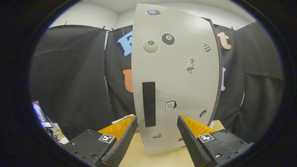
[request] How far does the camera sit from the surface at (202, 113)? I need it in centimetres.
[reply] about 30.2 centimeters
[request] How far does the camera sit from the surface at (120, 65)? I need it in centimetres.
[reply] about 99.1 centimeters
[request] How far does the camera sit from the surface at (100, 41)? I need it in centimetres.
[reply] about 87.5 centimeters
[request] How far does the camera sit from the surface at (186, 46)? I need it in centimetres.
[reply] about 23.7 centimeters
[request] How far does the camera sit from the surface at (214, 42)? I need it in centimetres.
[reply] about 24.9 centimeters
